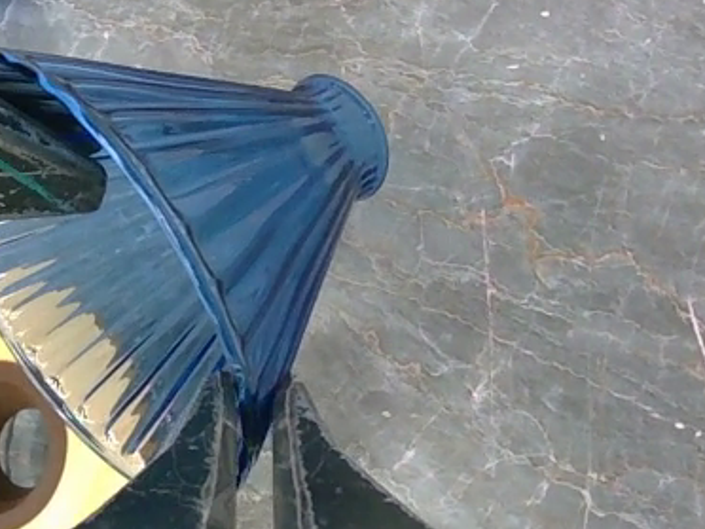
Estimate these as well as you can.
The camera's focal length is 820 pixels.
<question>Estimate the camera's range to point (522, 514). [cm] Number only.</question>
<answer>33.4</answer>
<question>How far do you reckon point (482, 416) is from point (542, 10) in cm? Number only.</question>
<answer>18.1</answer>
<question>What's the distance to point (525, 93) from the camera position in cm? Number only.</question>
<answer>37.2</answer>
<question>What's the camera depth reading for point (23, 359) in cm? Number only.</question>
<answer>17.8</answer>
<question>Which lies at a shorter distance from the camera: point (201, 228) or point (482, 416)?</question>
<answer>point (201, 228)</answer>
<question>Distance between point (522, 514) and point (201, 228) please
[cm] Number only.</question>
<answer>24.2</answer>
